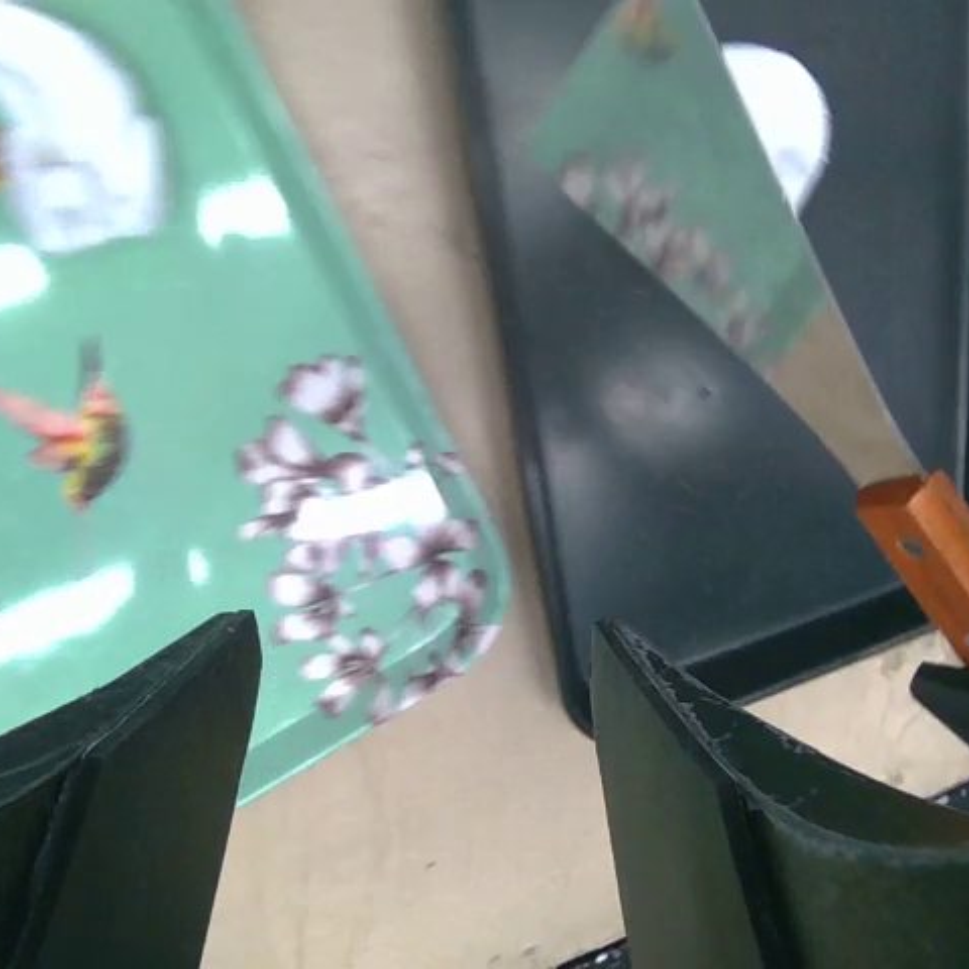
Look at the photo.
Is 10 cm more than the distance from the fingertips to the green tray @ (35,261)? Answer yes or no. No.
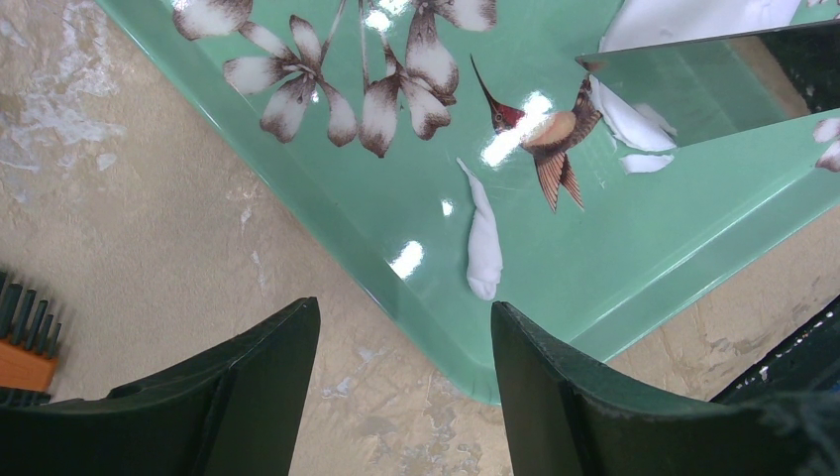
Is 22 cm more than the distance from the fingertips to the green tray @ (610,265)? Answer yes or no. Yes.
